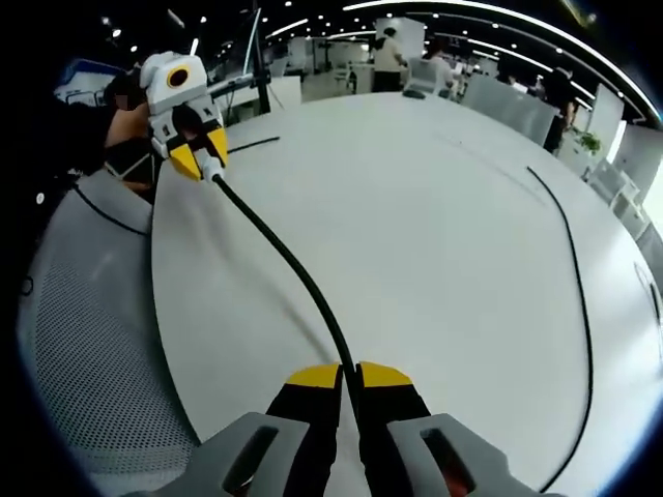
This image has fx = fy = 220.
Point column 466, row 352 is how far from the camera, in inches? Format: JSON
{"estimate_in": 5.5}

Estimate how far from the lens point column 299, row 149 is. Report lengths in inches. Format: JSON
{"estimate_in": 13.8}

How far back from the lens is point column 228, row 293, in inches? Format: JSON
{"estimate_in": 7.0}

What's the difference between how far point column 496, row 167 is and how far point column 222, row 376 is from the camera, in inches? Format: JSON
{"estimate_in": 7.8}

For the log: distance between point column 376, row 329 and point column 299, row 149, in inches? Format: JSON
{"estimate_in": 12.9}

